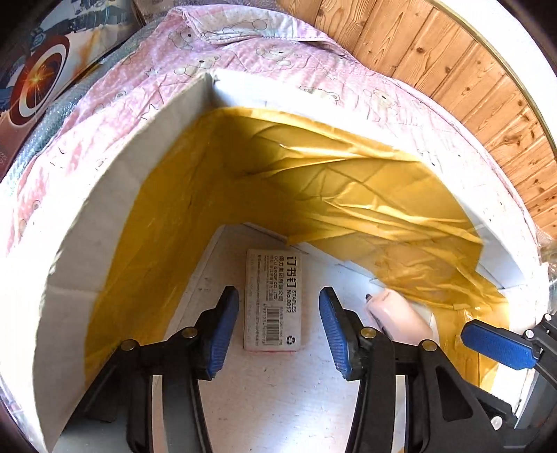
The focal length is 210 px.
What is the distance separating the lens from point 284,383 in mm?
132

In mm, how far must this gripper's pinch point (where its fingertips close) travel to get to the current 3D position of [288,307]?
23

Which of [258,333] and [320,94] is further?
[320,94]

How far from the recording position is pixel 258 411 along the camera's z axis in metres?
0.122

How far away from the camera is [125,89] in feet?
0.583

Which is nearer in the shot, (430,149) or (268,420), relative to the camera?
(268,420)

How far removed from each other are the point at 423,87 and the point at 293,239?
0.445 metres

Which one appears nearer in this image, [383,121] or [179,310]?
[179,310]

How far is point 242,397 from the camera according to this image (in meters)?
0.123

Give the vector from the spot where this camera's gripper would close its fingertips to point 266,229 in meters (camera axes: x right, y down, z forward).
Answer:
(-0.008, -0.040, 0.022)

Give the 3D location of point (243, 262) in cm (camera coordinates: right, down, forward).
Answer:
(-2.5, 1.9, 15.0)

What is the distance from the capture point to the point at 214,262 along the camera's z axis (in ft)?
0.482

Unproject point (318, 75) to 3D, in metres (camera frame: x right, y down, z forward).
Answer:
(0.060, -0.242, 0.252)

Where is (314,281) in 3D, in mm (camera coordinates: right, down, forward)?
(27, 34, 156)

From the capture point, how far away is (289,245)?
156mm

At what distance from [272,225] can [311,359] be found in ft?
0.337

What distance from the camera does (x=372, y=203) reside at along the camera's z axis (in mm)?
85

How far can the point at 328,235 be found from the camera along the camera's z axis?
123mm

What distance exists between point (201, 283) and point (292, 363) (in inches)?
3.46

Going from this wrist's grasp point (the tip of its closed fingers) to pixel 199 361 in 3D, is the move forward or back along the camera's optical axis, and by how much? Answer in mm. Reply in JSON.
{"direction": "back", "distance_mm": 69}

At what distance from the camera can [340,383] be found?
0.449 feet

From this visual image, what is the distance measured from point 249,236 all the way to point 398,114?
31.3cm

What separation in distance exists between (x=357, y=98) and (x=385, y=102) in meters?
0.063

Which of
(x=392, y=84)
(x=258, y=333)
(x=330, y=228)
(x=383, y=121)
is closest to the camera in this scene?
(x=330, y=228)

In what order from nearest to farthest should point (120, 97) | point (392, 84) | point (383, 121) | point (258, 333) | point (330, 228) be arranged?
point (330, 228)
point (258, 333)
point (120, 97)
point (383, 121)
point (392, 84)

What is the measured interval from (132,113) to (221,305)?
0.227 metres

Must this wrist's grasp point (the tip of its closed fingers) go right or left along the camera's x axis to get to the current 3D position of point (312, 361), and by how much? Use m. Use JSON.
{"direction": "right", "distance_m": 0.026}
